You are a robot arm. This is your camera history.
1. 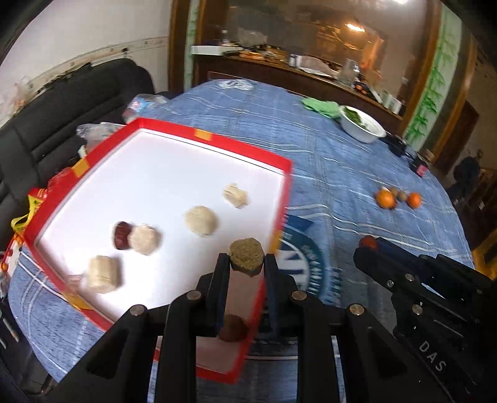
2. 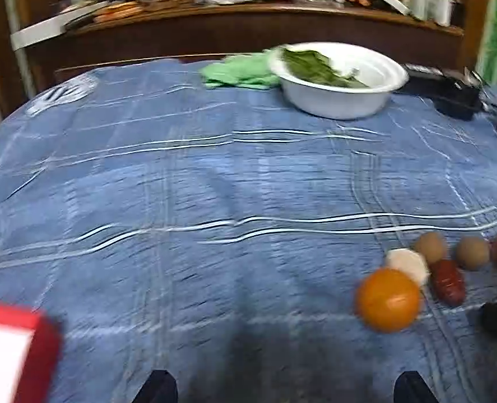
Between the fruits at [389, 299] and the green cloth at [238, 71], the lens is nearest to the fruits.
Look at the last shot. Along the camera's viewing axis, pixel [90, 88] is 49 cm out.
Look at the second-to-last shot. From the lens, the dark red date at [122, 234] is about 14 cm away.
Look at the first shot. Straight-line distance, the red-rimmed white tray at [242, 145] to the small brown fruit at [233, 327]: 22 cm.
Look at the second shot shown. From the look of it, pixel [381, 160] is 26 cm from the camera.
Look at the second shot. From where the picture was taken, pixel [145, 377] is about 14 cm away.
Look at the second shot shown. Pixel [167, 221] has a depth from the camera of 23 cm.
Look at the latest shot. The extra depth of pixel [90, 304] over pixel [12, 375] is 4 cm.
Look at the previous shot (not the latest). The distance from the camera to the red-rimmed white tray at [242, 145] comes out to 25 cm.
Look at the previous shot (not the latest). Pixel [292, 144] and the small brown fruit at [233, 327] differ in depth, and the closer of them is the small brown fruit at [233, 327].
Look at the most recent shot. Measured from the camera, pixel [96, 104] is 44 cm away.
